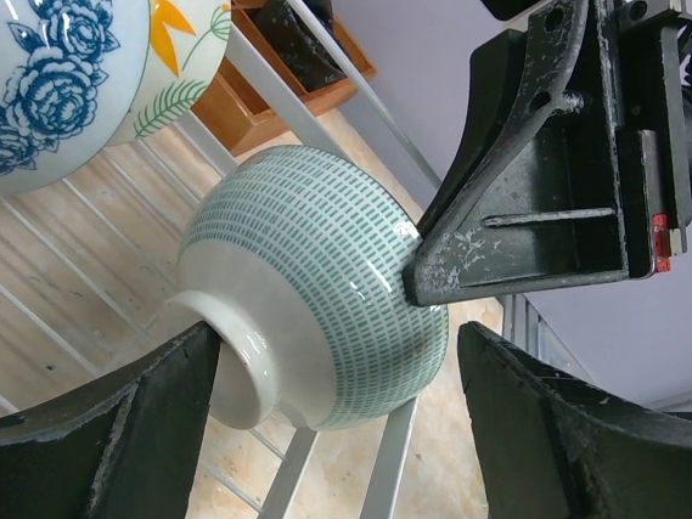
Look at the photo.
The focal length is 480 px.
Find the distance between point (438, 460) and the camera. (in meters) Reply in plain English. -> Roughly 0.358 meters.
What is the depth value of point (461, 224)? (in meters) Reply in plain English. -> Roughly 0.150 meters.
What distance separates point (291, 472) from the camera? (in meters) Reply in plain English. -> 0.199 meters from the camera.
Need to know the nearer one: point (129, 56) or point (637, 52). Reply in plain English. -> The nearer one is point (129, 56).
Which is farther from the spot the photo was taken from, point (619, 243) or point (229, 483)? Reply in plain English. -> It's point (229, 483).
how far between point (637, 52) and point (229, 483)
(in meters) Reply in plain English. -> Estimated: 0.251 meters.
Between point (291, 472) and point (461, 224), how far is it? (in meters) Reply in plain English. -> Close to 0.127 meters.
